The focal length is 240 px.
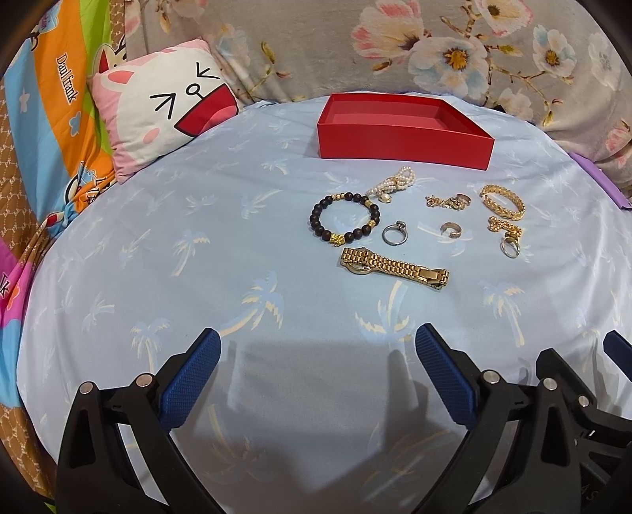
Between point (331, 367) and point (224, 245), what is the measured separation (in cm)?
13.6

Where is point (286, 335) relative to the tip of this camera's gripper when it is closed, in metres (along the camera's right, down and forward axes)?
(-0.017, 0.012, 0.008)

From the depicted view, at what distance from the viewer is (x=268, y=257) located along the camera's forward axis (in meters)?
0.18

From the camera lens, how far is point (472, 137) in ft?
0.77

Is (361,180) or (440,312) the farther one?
(361,180)

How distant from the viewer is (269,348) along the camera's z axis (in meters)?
0.13

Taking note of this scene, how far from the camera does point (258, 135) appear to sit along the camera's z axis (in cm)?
40.5

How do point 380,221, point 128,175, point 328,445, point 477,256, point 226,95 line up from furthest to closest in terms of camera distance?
point 226,95 → point 128,175 → point 380,221 → point 477,256 → point 328,445

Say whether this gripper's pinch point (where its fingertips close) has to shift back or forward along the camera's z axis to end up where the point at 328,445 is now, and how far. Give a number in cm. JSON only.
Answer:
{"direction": "back", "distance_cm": 3.9}

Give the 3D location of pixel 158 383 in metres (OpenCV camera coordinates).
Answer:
(-0.055, 0.044, 0.063)

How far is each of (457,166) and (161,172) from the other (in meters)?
0.48

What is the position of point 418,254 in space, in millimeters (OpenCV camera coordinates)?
(77, -2, 172)

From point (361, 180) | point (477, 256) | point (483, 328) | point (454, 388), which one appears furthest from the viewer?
point (361, 180)

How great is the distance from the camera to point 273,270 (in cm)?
17.5

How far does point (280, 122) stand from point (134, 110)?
33.4 cm

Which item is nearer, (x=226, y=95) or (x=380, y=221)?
(x=380, y=221)

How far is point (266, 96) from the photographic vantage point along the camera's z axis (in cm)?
57.0

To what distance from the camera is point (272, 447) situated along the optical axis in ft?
0.30

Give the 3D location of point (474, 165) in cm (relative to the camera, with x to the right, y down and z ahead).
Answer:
(21.6, -12.5, 26.3)

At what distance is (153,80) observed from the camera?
0.34m

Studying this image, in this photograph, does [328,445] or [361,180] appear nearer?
[328,445]

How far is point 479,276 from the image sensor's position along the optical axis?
0.15 meters

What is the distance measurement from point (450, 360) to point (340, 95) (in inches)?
20.00

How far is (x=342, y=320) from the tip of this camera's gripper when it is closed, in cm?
2.0

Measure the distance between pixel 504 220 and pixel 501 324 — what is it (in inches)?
5.05

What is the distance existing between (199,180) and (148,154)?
0.816ft

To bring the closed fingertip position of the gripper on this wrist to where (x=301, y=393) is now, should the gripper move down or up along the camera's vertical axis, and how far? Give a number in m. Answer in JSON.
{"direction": "down", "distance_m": 0.037}
